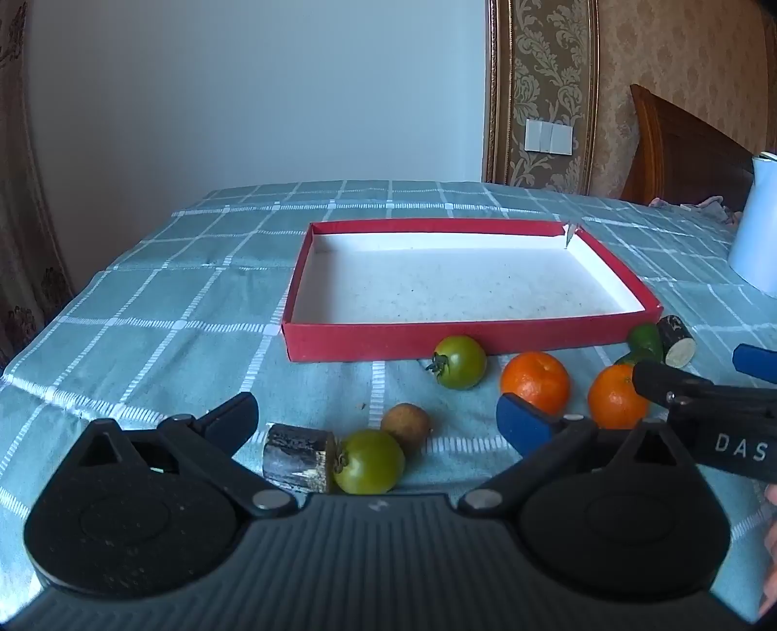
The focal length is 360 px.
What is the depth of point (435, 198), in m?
0.59
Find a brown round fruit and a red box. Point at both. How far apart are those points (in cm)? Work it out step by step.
Brown round fruit: pixel (406, 421), depth ~ 18.1 cm
Red box: pixel (505, 283), depth ~ 34.0 cm
Difference across the image ~ 13.8 cm
Depth difference = 34.0 - 18.1 = 15.9 cm
Distance = sqrt(difference across the image**2 + depth difference**2) = sqrt(13.8**2 + 15.9**2) = 21.1 cm
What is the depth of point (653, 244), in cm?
46.3
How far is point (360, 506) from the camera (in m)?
0.06
